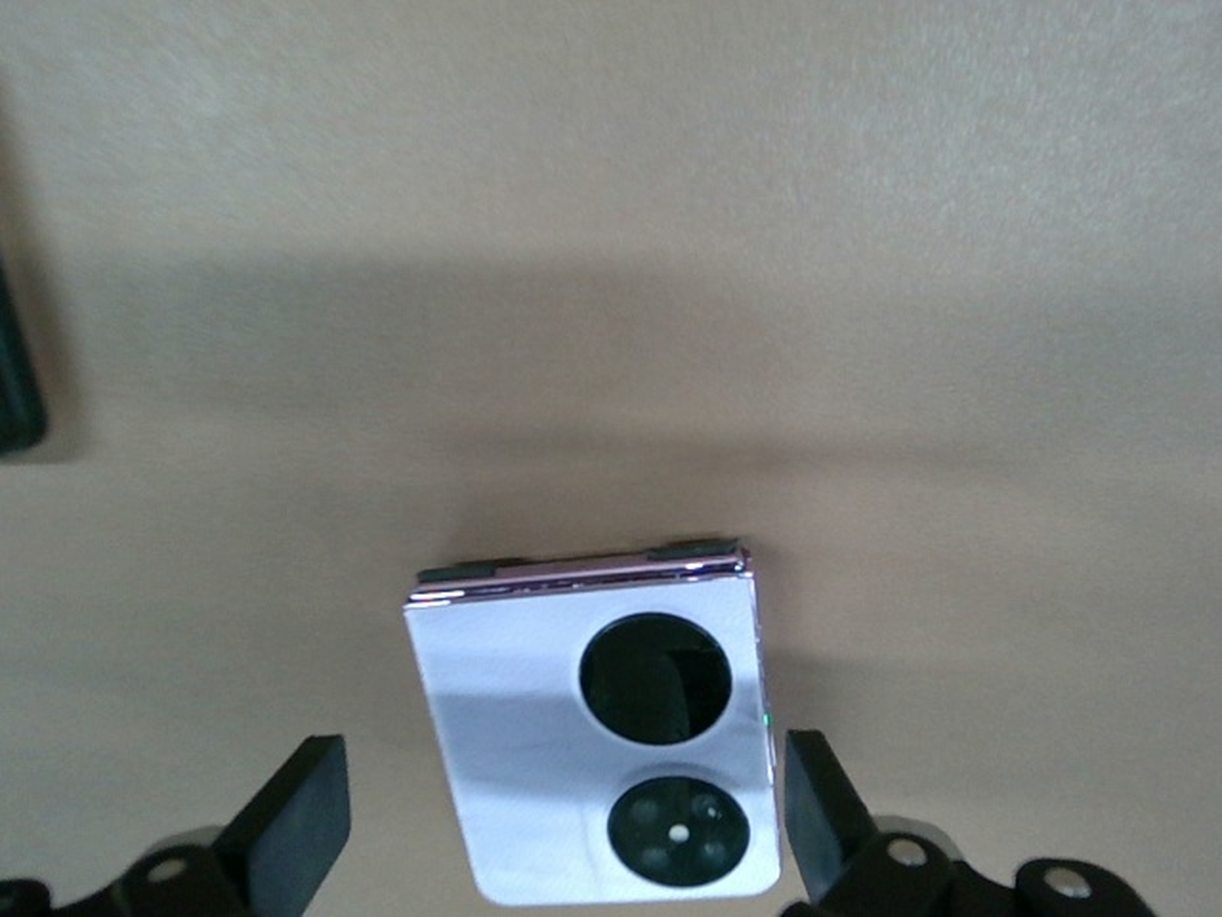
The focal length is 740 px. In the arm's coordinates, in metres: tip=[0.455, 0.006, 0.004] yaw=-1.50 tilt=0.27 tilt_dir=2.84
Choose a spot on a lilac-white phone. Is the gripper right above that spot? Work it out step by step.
Lilac-white phone: at (552, 726)
Where the gripper would land: (570, 746)
Gap right in the image ≈ -0.005 m
Gap up in the image ≈ 0.005 m
Image right, in the arm's axes = (cos(yaw), sin(yaw)) = (cos(-1.50), sin(-1.50)) = (0.071, -0.997)
Image up, in the arm's axes = (-sin(yaw), cos(yaw)) = (0.997, 0.071)
Move = gap right · image right + gap up · image up = -0.005 · (0.071, -0.997) + 0.005 · (0.997, 0.071) = (0.005, 0.005) m
Target = tip + move = (0.455, 0.006) + (0.005, 0.005) = (0.460, 0.011) m
Length of the move = √(0.005² + 0.005²) = 0.007 m
Lined up (within 0.02 m)? 0.007 < 0.02, so yes
